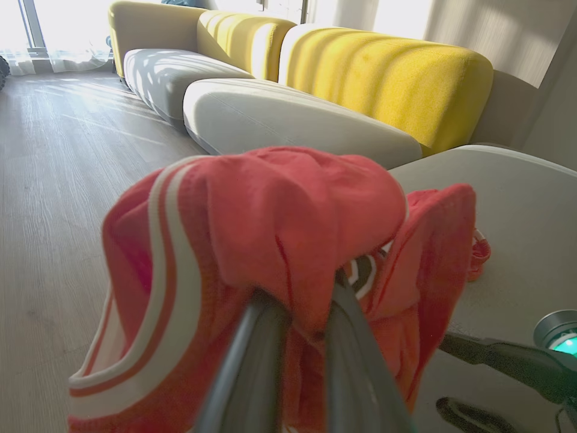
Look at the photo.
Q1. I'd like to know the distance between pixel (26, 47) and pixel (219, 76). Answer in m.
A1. 2.371

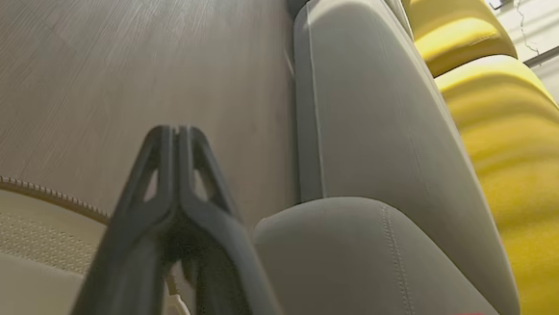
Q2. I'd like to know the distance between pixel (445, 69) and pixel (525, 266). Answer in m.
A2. 0.950

